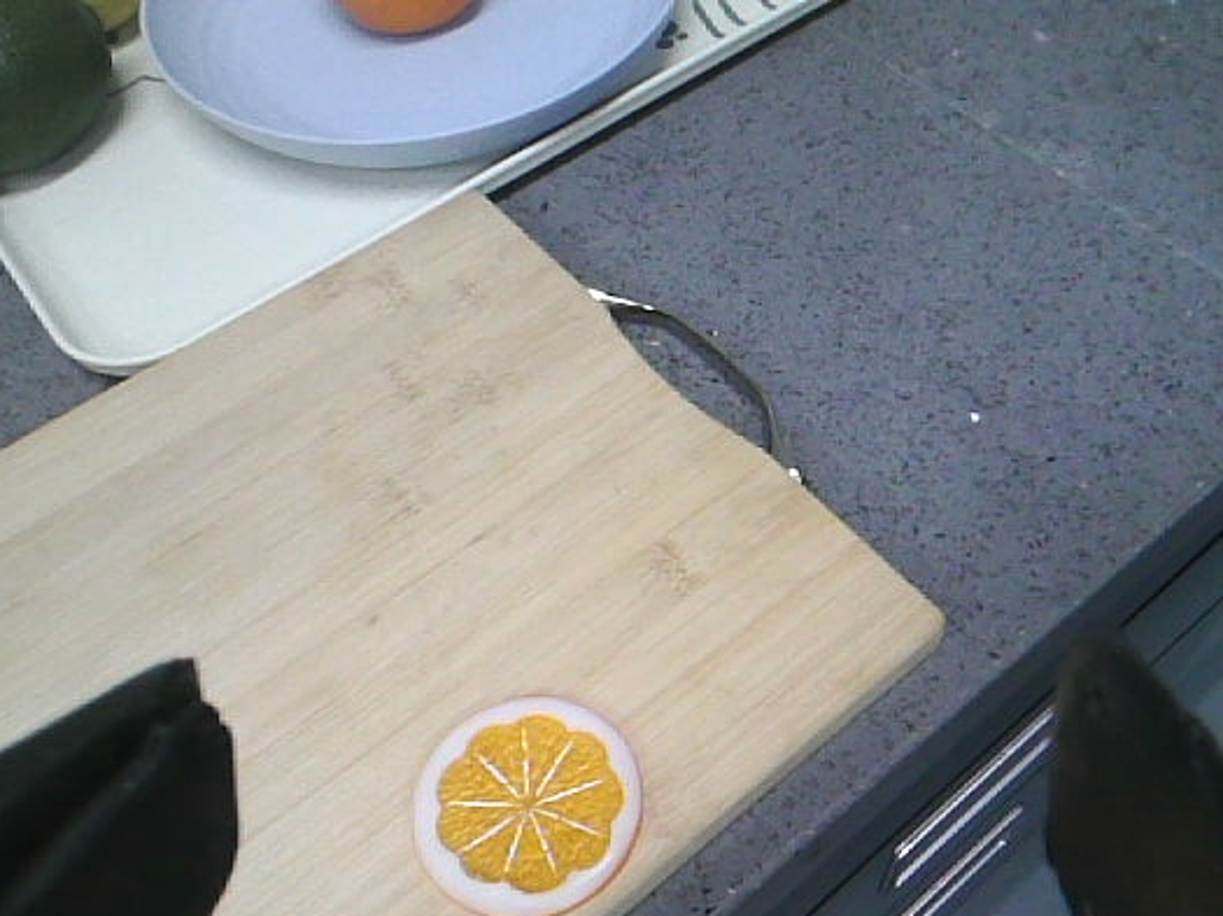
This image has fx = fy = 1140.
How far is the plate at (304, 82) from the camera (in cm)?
44.4
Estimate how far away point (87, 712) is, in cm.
8.6
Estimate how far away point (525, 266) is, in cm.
40.2
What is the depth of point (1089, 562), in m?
0.341
